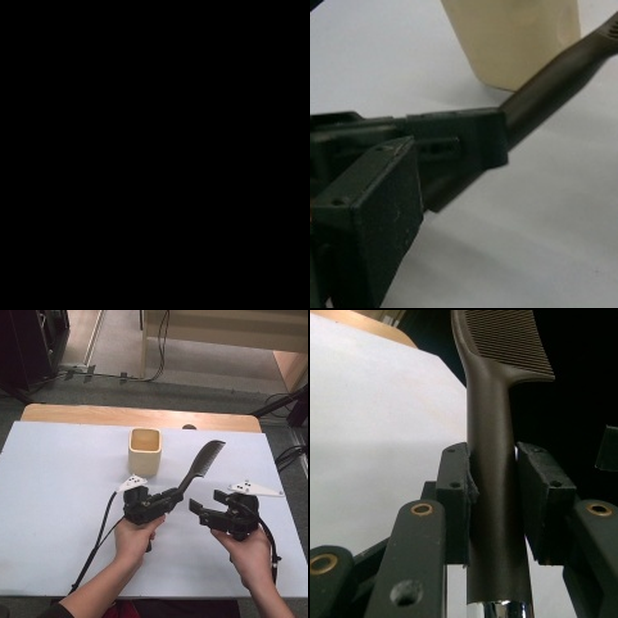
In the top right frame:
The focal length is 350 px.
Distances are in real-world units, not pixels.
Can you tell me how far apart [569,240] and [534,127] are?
9.7 cm

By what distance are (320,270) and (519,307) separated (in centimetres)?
15.6

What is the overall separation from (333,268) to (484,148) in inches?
3.22

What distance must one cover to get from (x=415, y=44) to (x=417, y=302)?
29.1cm

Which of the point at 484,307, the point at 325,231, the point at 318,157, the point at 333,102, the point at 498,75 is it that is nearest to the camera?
the point at 325,231

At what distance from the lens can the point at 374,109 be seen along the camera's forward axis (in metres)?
0.372

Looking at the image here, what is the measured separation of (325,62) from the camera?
1.520ft

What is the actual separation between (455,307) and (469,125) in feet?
0.419

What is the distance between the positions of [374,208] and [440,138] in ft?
0.233

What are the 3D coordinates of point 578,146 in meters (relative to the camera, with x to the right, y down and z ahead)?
(0.085, -0.005, 0.253)

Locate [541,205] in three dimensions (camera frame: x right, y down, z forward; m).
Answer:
(0.053, 0.035, 0.236)

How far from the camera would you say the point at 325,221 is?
7.3 centimetres

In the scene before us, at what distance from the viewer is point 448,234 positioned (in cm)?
24.9

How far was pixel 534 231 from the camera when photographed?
22.6cm

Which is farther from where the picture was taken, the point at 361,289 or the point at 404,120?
the point at 404,120

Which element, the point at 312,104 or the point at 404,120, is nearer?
the point at 404,120

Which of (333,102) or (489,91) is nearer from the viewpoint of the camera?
(489,91)

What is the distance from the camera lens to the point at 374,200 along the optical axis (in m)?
0.077

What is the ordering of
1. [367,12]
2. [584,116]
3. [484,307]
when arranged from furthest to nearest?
[367,12]
[584,116]
[484,307]

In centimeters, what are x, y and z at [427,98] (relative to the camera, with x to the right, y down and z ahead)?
(-3.3, -5.4, 35.2)

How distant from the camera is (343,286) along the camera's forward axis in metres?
0.076

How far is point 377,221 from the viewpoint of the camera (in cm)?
7.9

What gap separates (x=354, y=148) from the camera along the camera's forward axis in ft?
0.454
